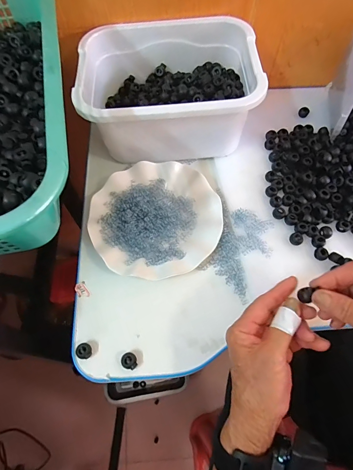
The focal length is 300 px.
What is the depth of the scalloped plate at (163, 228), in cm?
42.5
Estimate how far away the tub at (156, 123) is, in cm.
44.8
